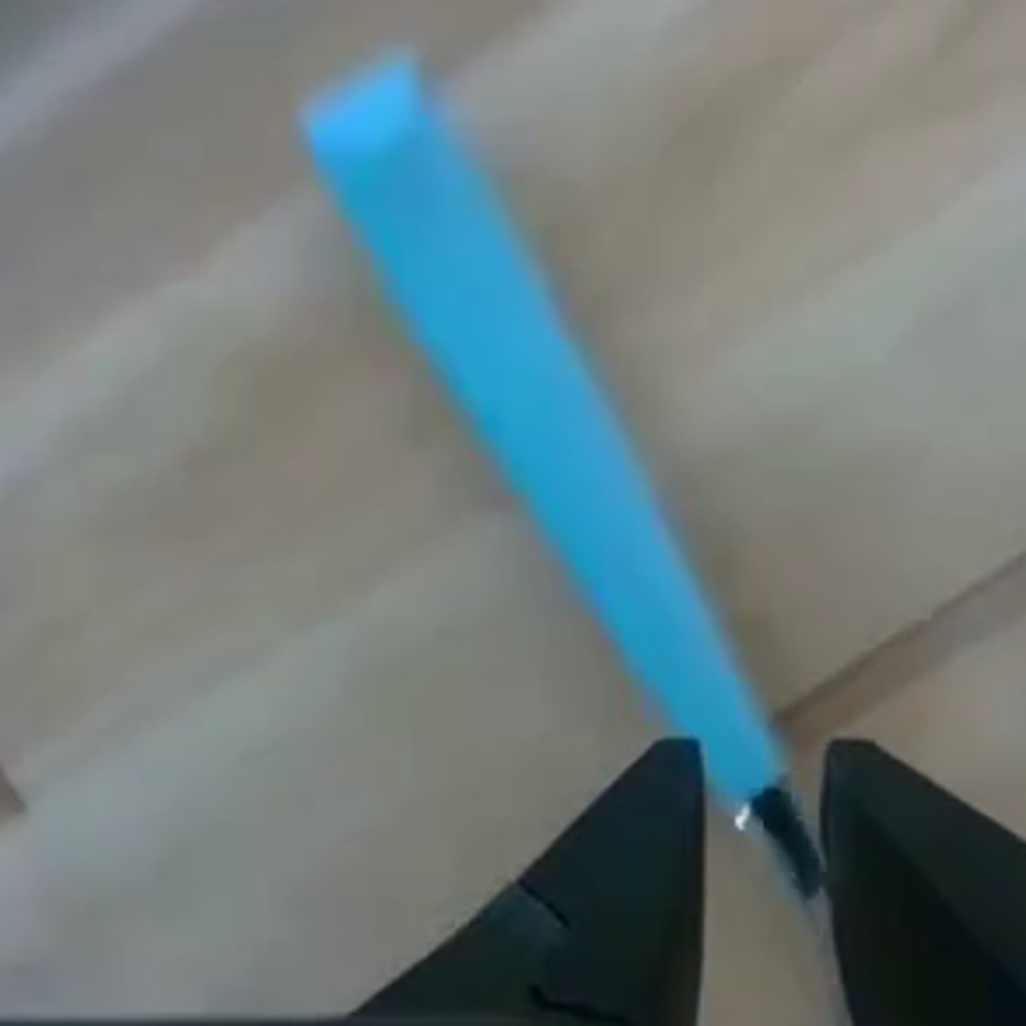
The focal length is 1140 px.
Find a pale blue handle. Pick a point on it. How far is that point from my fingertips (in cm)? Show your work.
Where the fingertips would meet: pixel (766, 787), depth ≈ 11.0 cm
Pale blue handle: pixel (421, 208), depth ≈ 13.0 cm
Forward = object depth - fingertip depth = 13.0 - 11.0 = 2.0 cm
Right of the fingertips ≈ -3.7 cm
Down from the fingertips ≈ -6.3 cm
Straight-line distance = sqrt(forward^2 + right^2 + down^2) = sqrt(2.0^2 + (-3.7)^2 + (-6.3)^2) = 7.6 cm
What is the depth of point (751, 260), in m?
0.13
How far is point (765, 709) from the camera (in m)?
0.13
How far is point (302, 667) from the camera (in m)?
0.14
